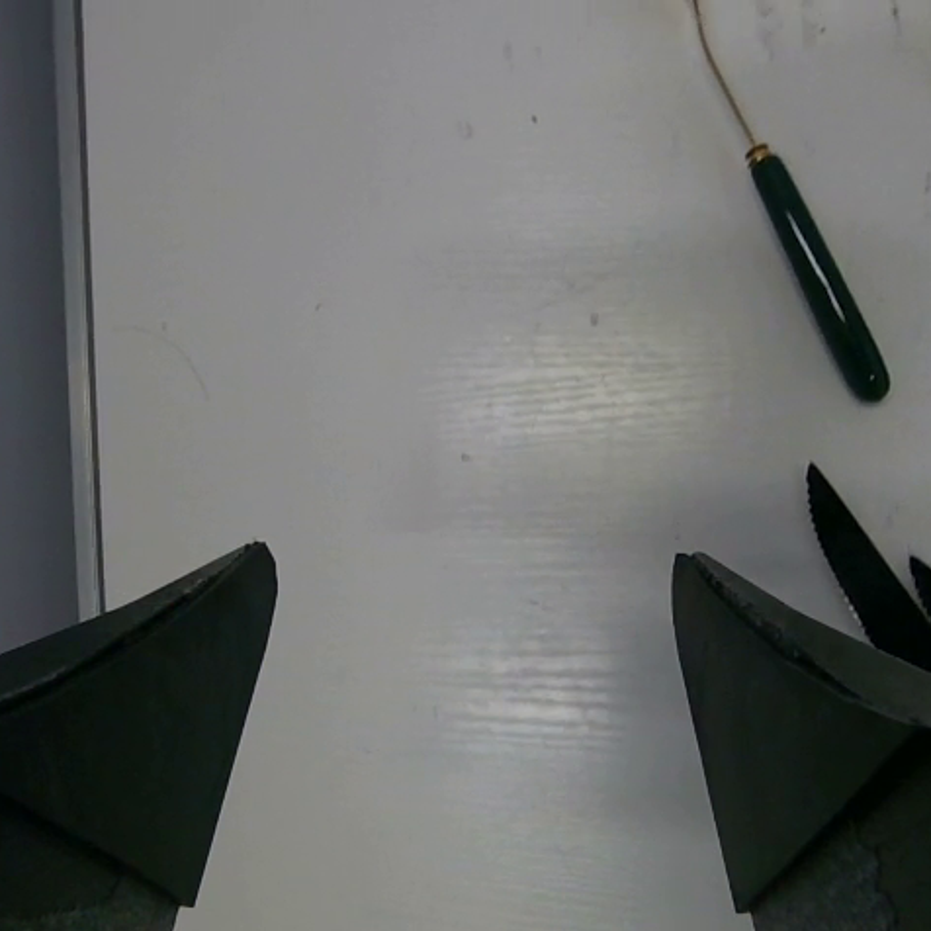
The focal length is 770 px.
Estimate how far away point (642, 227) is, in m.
0.257
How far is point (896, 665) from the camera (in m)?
0.090
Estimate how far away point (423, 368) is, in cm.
27.4
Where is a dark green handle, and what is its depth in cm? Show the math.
Location: (830, 302)
Edge pixels: (755, 152), (879, 400)
Apparent span = √((879 − 755)² + (400 − 152)²) = 277 px
Real span ≈ 8.7 cm
Distance from the camera = focal length × real span ÷ apparent span = 770 × 8.7 ÷ 277 = 24.2 cm
